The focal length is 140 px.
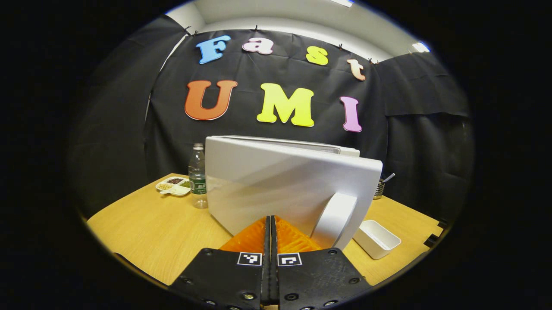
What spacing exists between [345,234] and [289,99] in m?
0.806

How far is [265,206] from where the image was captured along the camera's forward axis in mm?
173

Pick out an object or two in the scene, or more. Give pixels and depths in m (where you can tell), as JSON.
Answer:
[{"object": "white microwave", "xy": [301, 148]}, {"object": "metal utensil holder", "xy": [379, 187], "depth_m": 0.472}, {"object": "divided snack dish", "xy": [173, 186], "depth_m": 0.409}, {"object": "curved handle", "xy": [334, 219], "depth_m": 0.098}, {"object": "white rectangular tray", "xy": [377, 239]}, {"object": "water bottle", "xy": [198, 176]}]

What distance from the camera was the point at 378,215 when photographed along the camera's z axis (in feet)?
1.120

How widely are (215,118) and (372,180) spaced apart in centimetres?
75.6

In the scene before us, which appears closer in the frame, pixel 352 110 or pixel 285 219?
pixel 285 219

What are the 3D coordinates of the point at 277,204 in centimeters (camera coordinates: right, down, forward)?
(0.4, 6.7, 16.1)

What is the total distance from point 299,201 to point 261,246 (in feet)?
0.239

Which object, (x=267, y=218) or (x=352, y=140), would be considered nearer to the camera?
(x=267, y=218)

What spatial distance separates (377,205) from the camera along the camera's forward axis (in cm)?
41.6

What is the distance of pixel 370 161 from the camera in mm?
108

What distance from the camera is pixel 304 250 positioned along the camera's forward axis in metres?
0.078

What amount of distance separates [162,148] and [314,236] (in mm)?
854

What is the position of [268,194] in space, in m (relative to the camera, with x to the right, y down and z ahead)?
(-0.007, 0.054, 0.169)

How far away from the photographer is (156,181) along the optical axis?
42.2 centimetres

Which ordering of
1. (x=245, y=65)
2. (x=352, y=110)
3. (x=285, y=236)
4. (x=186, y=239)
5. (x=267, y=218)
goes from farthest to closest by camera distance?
(x=352, y=110), (x=245, y=65), (x=186, y=239), (x=267, y=218), (x=285, y=236)

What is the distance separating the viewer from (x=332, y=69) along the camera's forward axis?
0.769 meters

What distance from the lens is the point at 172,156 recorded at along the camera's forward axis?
63.3 cm
